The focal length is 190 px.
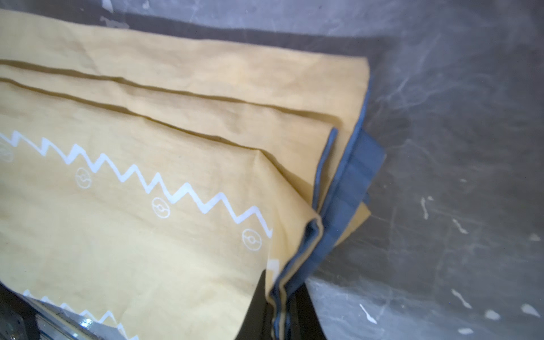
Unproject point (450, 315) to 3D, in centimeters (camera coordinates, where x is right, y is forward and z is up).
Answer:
(8.4, 9.2, -6.5)

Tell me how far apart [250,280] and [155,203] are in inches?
2.50

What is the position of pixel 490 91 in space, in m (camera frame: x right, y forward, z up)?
(0.081, 0.071, 0.028)

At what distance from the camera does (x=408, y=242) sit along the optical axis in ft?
0.298

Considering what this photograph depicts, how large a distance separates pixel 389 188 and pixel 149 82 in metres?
0.121

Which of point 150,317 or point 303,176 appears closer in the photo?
point 303,176

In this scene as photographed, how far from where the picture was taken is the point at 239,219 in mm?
92

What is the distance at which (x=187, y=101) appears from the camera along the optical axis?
86mm

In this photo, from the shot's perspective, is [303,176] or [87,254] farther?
[87,254]

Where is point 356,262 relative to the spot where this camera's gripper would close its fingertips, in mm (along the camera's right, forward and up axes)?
(42, 6, 5)

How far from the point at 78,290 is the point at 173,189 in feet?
0.468

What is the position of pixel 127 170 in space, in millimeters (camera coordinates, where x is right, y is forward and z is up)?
(-78, 101, 0)

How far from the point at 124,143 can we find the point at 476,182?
0.531ft

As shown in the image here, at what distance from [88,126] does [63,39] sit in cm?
4.5

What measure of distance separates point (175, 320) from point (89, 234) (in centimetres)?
7.8

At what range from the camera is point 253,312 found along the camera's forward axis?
0.067 m

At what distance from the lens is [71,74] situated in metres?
0.101

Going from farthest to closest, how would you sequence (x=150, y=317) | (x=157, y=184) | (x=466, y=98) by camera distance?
(x=150, y=317), (x=157, y=184), (x=466, y=98)

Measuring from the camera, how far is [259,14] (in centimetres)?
8.7

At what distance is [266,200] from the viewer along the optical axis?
8.4 centimetres

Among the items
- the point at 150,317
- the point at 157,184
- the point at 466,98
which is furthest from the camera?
the point at 150,317

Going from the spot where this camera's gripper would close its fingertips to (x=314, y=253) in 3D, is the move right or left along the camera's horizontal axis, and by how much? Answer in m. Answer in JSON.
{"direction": "right", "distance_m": 0.018}

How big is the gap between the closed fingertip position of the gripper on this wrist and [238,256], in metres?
0.022

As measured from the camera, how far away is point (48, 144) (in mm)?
119

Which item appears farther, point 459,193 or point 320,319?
point 320,319

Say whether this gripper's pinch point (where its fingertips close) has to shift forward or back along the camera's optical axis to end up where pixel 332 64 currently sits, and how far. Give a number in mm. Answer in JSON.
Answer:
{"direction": "back", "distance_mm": 20}

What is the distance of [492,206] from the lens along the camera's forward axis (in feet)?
0.257
